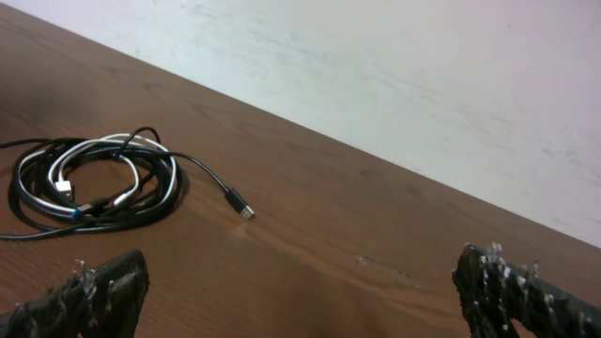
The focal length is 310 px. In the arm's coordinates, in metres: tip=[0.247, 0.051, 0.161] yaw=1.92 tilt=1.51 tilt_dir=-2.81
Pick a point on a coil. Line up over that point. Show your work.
Coil: pixel (171, 183)
Spot straight below the gripper: below the picture
Error right in the picture ~ -0.111 m
Error up in the picture ~ 0.224 m
Picture right, in the arm's axes = (cos(yaw), sin(yaw)) = (cos(1.92), sin(1.92)) = (-0.342, 0.940)
Picture up, in the arm's axes = (-sin(yaw), cos(yaw)) = (-0.940, -0.342)
Move = error right * picture right + error up * picture up = -0.111 * (-0.342, 0.940) + 0.224 * (-0.940, -0.342) = (-0.173, -0.181) m
Goal = tip + move = (0.247, 0.051) + (-0.173, -0.181) = (0.074, -0.130) m
Length of the move = sqrt((-0.173)**2 + (-0.181)**2) = 0.250 m
Lined up already (within 0.02 m)? 0.250 >= 0.02, so no
